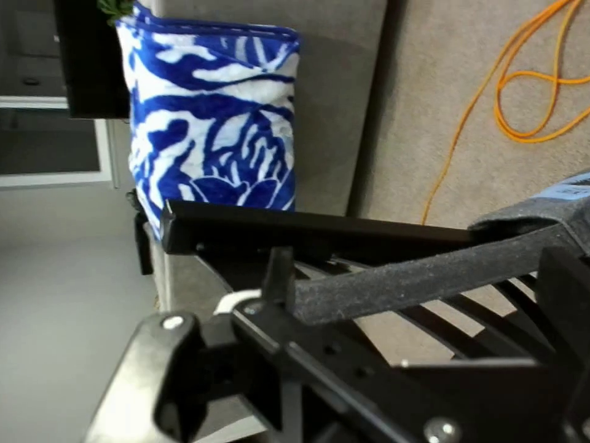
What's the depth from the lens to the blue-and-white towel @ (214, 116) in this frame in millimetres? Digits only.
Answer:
1156
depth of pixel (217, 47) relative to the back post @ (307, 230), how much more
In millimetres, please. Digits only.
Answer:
784
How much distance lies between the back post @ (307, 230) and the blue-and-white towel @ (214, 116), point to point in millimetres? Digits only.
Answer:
931
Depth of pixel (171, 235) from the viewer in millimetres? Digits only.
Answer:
261
